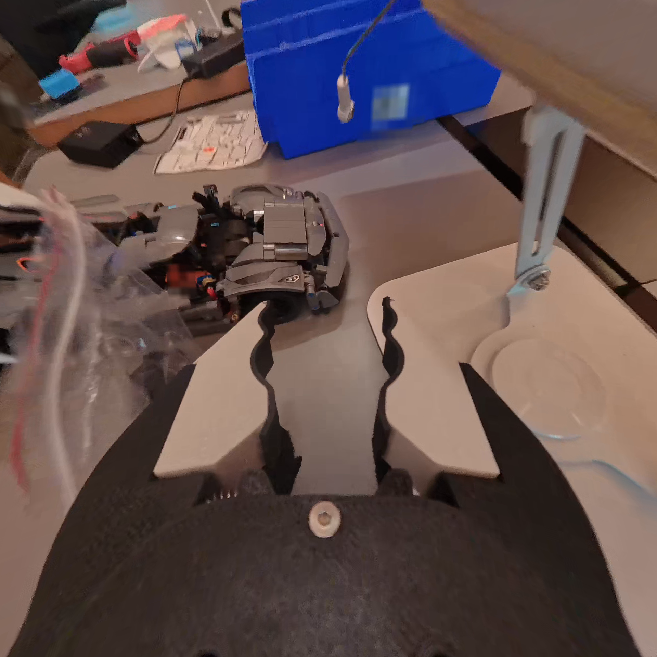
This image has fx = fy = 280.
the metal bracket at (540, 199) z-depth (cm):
13
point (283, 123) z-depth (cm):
31
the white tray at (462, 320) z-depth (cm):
21
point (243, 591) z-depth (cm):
4
